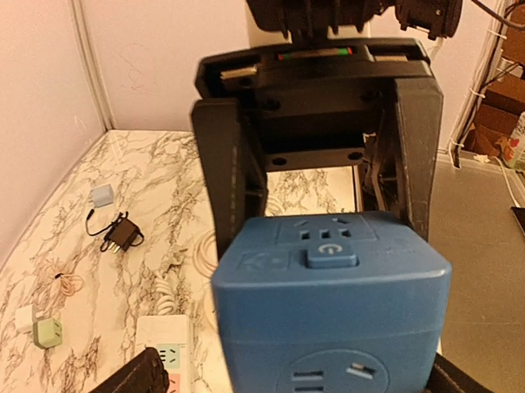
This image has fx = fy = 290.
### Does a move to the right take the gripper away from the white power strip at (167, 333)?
Yes

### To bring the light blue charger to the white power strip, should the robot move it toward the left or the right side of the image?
Left

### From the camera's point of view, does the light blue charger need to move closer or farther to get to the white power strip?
Farther

